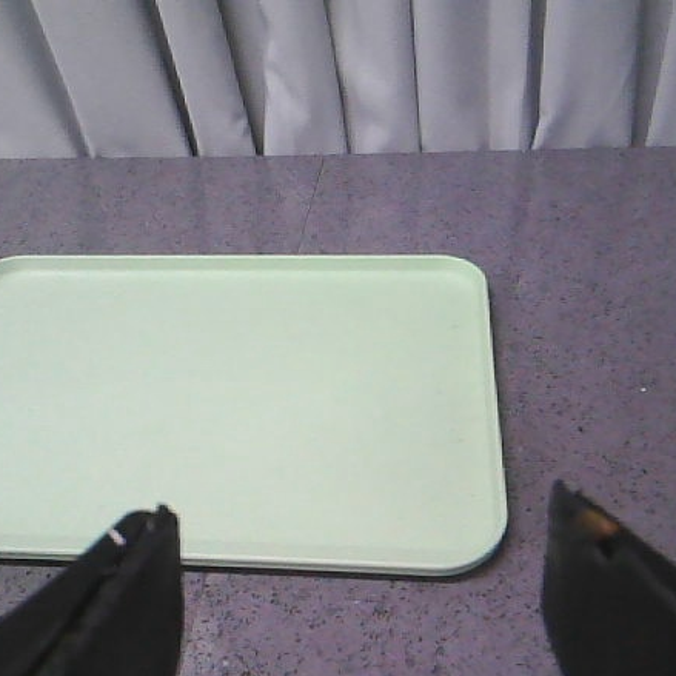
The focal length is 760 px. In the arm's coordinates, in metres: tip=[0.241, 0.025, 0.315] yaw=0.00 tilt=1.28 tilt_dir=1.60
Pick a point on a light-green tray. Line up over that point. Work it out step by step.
Light-green tray: pixel (211, 401)
Spot straight below the gripper: below the image
Error right in the image ≈ -0.101 m
Error up in the image ≈ 0.264 m
Image right, in the arm's axes = (cos(yaw), sin(yaw)) = (cos(0.00), sin(0.00)) = (1.000, 0.000)
Image up, in the arm's axes = (-sin(yaw), cos(yaw)) = (0.000, 1.000)
Move = error right * image right + error up * image up = -0.101 * (1.000, 0.000) + 0.264 * (0.000, 1.000) = (-0.101, 0.264) m
Goal = tip + move = (0.241, 0.025) + (-0.101, 0.264) = (0.140, 0.289) m
Length of the move = sqrt((-0.101)^2 + 0.264^2) = 0.283 m
Already lined up (within 0.02 m)? 0.283 >= 0.02, so no
